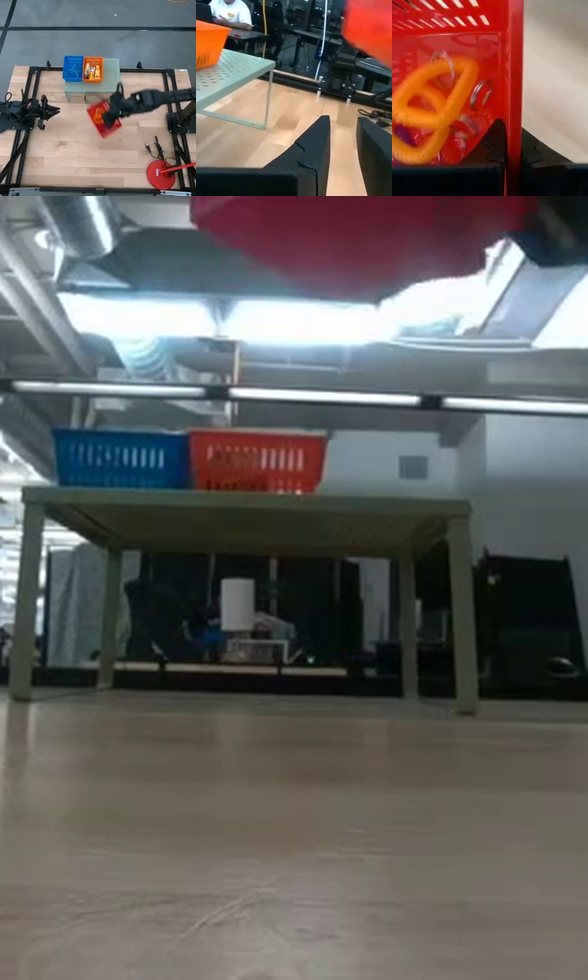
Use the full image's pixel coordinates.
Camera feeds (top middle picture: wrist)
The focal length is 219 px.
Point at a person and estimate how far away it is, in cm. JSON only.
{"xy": [232, 4], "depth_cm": 257.8}
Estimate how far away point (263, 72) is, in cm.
38.5
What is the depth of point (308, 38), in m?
1.53
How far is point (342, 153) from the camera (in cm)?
48.0
